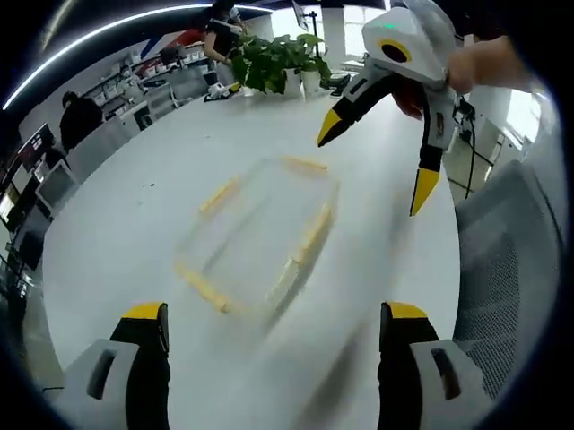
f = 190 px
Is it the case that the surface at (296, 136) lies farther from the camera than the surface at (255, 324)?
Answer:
yep
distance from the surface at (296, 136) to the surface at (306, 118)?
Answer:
about 0.121m
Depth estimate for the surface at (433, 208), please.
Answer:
about 0.246m
